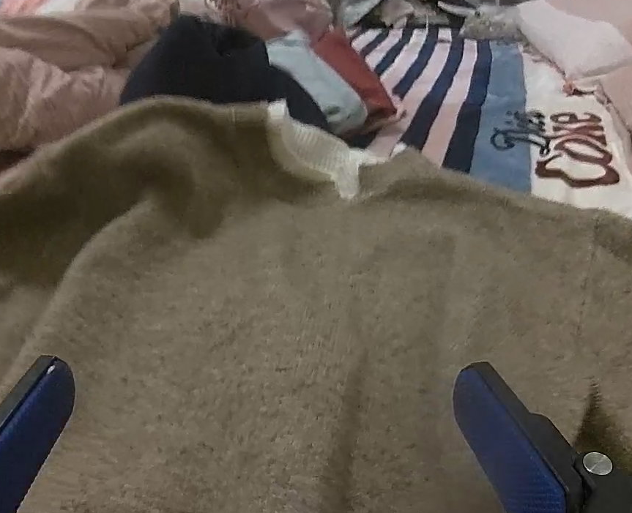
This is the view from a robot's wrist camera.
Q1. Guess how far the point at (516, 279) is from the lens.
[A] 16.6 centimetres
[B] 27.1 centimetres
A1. [B]

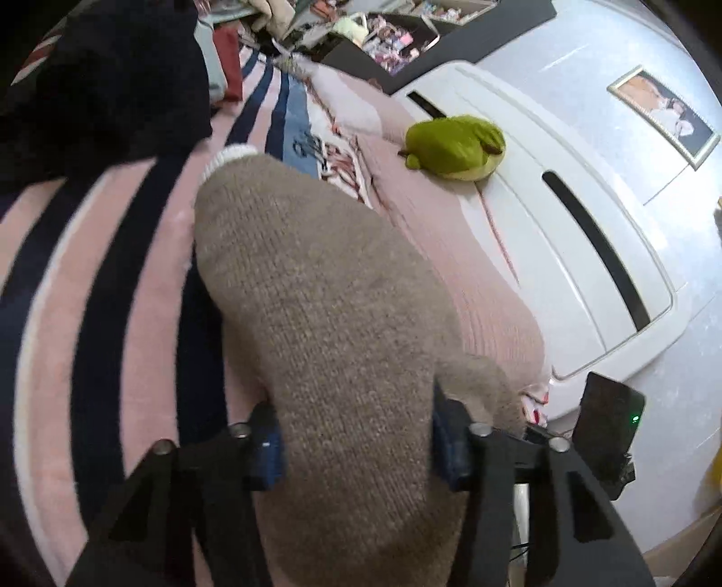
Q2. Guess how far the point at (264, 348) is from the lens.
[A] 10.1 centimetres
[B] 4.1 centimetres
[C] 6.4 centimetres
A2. [A]

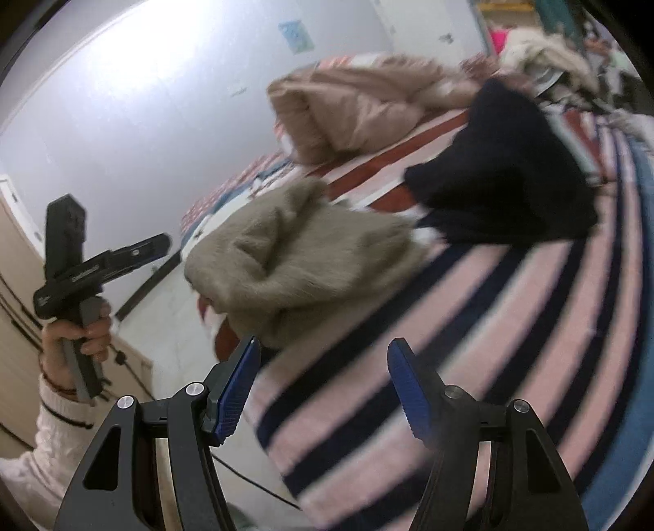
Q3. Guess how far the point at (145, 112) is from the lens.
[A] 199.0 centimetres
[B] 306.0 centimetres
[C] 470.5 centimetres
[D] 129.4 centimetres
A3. [D]

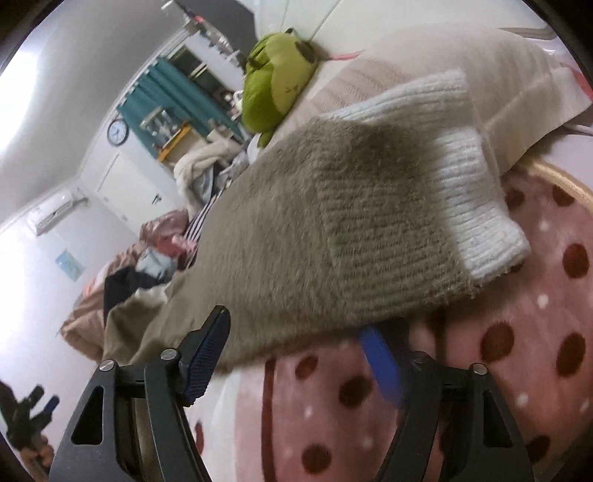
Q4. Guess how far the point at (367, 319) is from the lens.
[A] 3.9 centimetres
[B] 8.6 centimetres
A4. [B]

